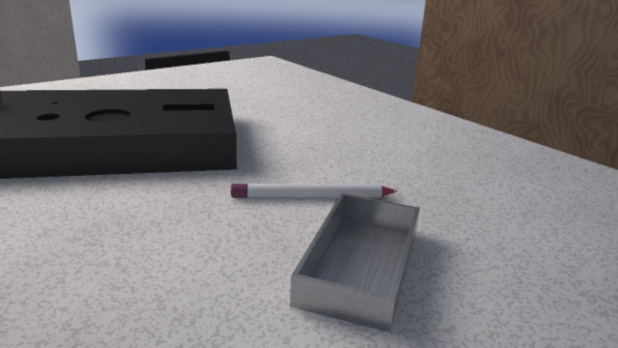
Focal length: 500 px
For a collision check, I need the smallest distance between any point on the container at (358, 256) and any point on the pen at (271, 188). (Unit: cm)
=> 2.0
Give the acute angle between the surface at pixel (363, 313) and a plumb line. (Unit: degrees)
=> 0
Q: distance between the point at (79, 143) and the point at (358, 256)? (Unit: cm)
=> 17.8
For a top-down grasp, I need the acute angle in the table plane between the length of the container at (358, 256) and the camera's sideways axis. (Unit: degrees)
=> 72
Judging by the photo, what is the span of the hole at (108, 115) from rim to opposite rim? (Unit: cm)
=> 2.8
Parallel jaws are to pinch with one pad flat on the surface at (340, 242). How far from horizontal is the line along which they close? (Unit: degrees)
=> 90
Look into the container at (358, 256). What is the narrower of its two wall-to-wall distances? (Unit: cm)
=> 3.7
